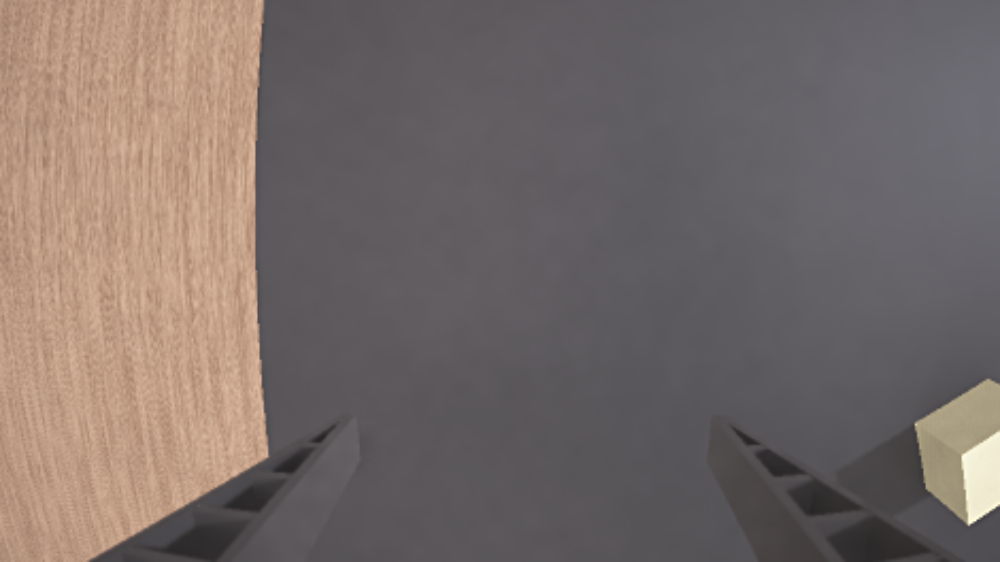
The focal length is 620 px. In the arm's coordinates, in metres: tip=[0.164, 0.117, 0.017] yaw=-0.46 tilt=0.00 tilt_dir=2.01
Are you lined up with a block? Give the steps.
Block: at (981, 450)
Spot straight below the gripper: (534, 358)
Offset right in the picture ≈ 0.168 m
Offset up in the picture ≈ -0.029 m
Picture right, in the arm's axes = (cos(yaw), sin(yaw)) = (cos(-0.46), sin(-0.46)) = (0.896, -0.444)
Picture up, in the arm's axes = (-sin(yaw), cos(yaw)) = (0.444, 0.896)
Move = offset right · picture right + offset up · picture up = 0.168 · (0.896, -0.444) + (-0.029) · (0.444, 0.896) = (0.138, -0.101) m
Target = tip + move = (0.164, 0.117) + (0.138, -0.101) = (0.302, 0.016) m
Length of the move = √(0.138² + (-0.101)²) = 0.171 m
Lined up (within 0.02 m)? 0.171 ≥ 0.02, so no
